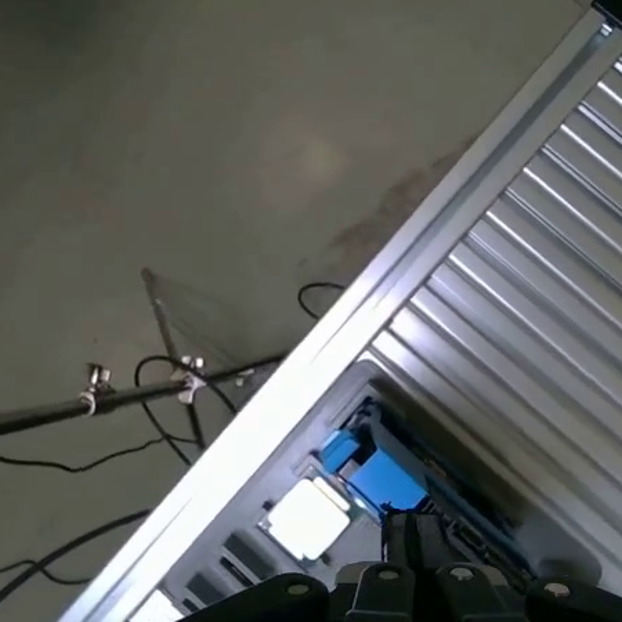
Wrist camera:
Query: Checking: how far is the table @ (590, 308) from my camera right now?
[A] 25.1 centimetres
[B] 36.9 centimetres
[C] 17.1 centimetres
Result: B
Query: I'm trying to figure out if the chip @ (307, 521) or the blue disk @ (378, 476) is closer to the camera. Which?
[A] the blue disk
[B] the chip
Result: A
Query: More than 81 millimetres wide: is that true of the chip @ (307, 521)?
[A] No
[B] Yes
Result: A
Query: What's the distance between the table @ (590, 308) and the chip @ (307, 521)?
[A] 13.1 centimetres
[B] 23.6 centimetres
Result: B
